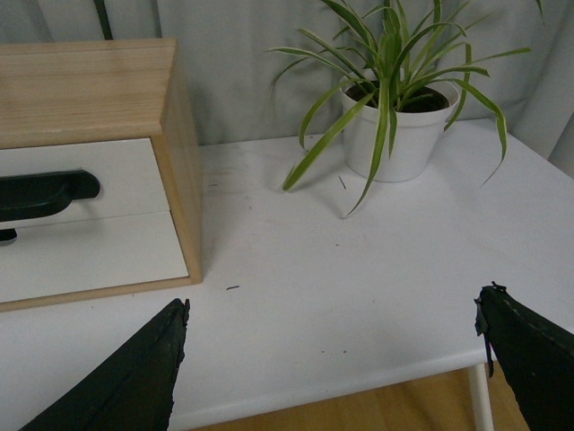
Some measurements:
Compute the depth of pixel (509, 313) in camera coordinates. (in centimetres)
8.6 centimetres
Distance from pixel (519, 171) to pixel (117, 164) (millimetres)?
639 millimetres
